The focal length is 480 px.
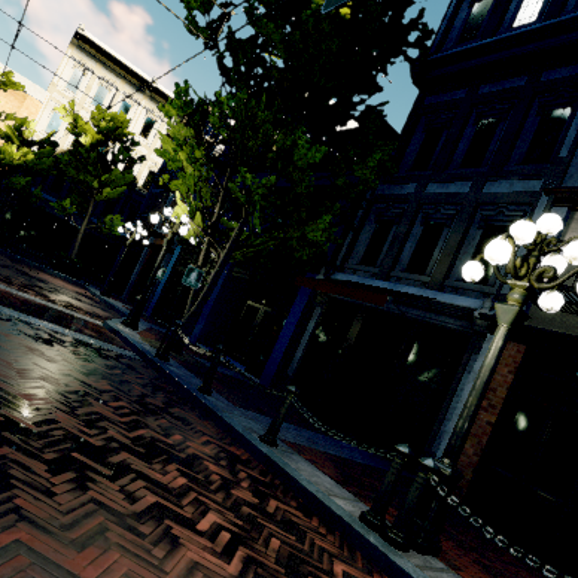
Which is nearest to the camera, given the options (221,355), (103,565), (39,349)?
(103,565)

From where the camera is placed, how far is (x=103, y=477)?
3.40 metres

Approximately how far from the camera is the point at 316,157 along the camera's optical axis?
9901 mm

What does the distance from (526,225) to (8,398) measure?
5.13m

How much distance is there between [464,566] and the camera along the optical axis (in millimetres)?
4885

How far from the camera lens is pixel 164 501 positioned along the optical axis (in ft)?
11.4

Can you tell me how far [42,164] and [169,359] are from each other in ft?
53.9

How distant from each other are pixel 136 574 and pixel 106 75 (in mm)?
33289

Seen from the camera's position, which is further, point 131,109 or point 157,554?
point 131,109

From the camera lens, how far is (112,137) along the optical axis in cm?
2267

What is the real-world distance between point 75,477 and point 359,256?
35.7ft

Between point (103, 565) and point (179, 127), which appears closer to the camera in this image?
point (103, 565)

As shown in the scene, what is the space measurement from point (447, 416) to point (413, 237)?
4685 mm

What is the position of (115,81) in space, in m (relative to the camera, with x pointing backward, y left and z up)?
(-30.52, 11.13, 13.20)

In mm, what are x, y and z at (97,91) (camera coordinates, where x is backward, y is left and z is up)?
(-30183, 12171, 12434)

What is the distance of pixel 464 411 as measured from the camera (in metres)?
4.91

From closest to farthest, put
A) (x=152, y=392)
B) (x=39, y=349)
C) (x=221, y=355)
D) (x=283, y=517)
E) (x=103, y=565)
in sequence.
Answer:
(x=103, y=565) → (x=283, y=517) → (x=39, y=349) → (x=152, y=392) → (x=221, y=355)

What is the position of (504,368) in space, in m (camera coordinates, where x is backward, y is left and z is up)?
(-8.83, -3.90, -1.47)

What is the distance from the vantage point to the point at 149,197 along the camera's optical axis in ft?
96.8

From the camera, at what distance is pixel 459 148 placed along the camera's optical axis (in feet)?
41.8

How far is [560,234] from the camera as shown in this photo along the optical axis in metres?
9.48

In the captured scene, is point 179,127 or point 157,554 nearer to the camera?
point 157,554

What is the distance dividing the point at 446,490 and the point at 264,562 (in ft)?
6.41
